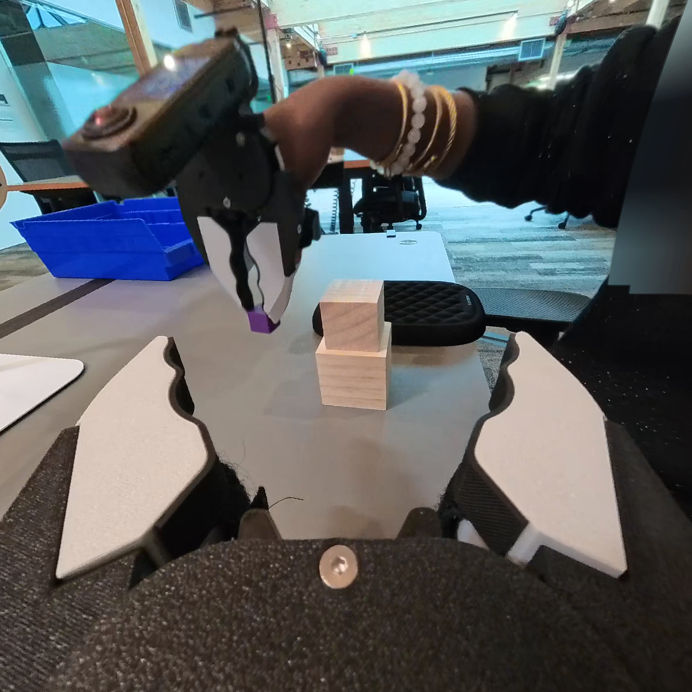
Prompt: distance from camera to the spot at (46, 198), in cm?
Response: 208.8 cm

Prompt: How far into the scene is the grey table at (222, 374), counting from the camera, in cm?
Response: 30.2 cm

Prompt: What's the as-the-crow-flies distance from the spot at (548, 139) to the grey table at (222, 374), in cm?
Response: 36.7 cm

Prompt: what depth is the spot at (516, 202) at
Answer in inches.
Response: 13.1 in

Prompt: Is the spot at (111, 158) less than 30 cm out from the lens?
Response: yes

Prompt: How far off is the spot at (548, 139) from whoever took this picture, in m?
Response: 0.291 m

